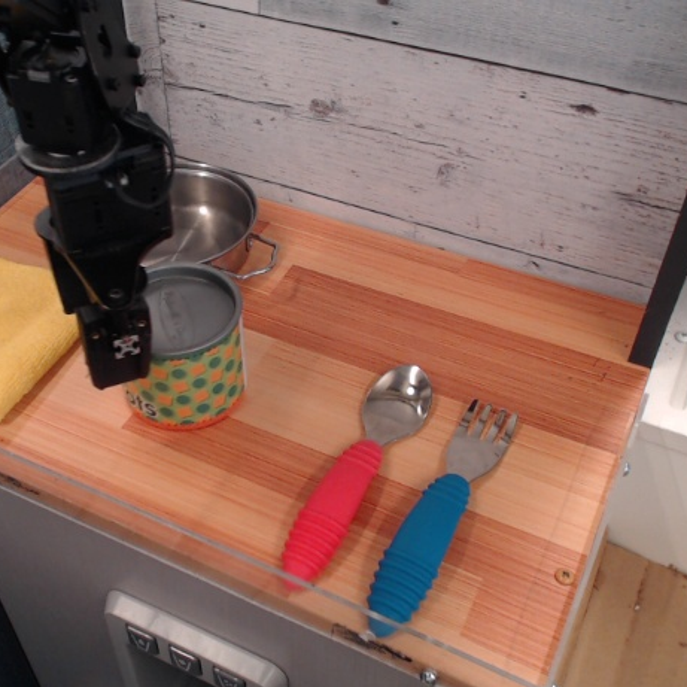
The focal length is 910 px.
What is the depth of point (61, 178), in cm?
34.2
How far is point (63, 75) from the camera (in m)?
0.321
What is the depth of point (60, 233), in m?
0.371
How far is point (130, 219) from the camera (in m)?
0.373
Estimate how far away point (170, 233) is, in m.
0.387
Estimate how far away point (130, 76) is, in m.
0.348
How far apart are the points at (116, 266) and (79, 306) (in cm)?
8.5
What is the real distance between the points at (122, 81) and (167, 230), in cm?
6.8
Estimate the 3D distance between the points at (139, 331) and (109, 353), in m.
0.016
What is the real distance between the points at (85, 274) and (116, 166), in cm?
4.6
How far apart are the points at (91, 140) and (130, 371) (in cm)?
11.0
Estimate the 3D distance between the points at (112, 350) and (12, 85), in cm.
11.3
